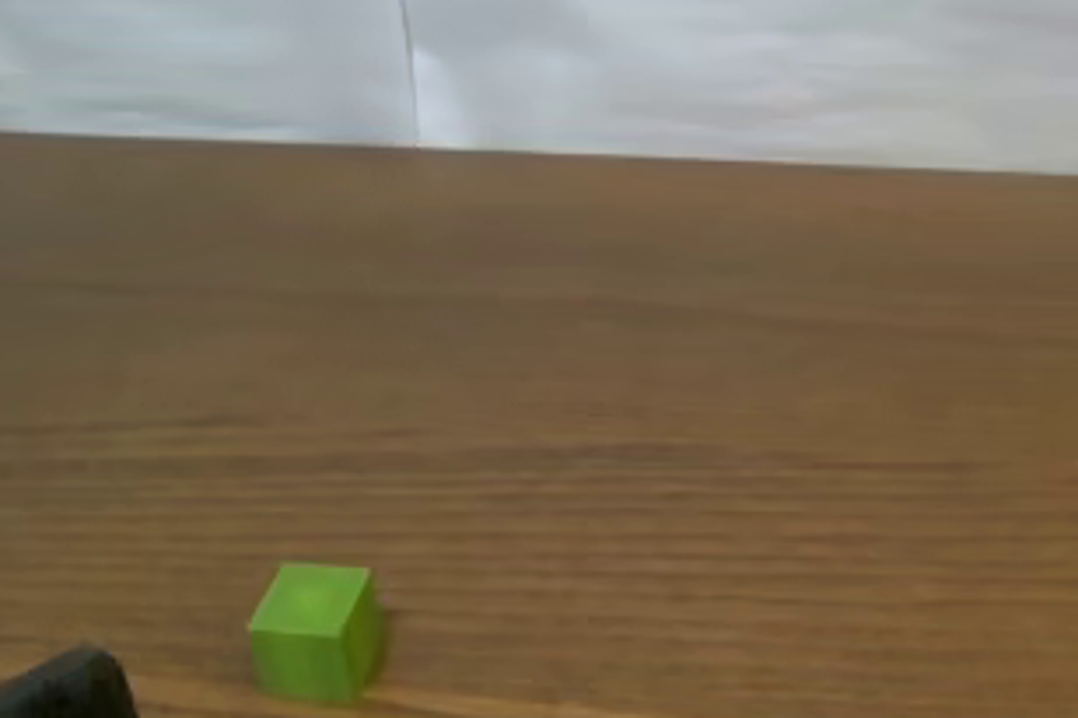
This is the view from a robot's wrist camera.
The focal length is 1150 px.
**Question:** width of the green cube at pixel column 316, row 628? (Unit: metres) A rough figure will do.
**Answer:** Approx. 0.04 m.

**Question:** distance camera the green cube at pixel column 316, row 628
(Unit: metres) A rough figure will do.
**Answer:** Approx. 0.31 m.

